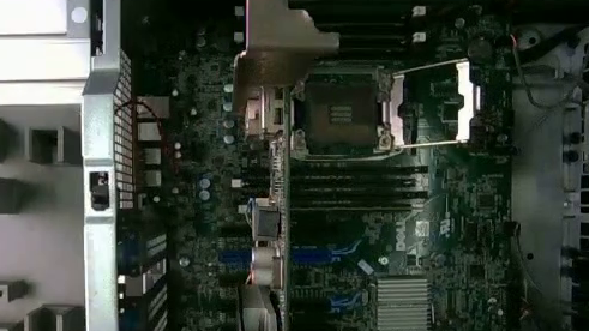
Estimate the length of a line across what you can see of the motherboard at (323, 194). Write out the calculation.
True size ~ 28.9 cm
Opposite edges: (162, 202), (509, 186)
Apparent size = sqrt((509 - 162)**2 + (202 - 186)**2) = 347 px
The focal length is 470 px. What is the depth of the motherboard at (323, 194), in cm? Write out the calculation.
Depth = focal length * true size / apparent size = 470 * 28.9 / 347 = 39.1 cm
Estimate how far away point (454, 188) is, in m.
0.390
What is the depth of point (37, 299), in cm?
40.9
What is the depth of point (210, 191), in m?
0.391
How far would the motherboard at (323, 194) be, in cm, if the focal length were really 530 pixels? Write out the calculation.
Depth = focal length * true size / apparent size = 530 * 28.9 / 347 = 44.1 cm
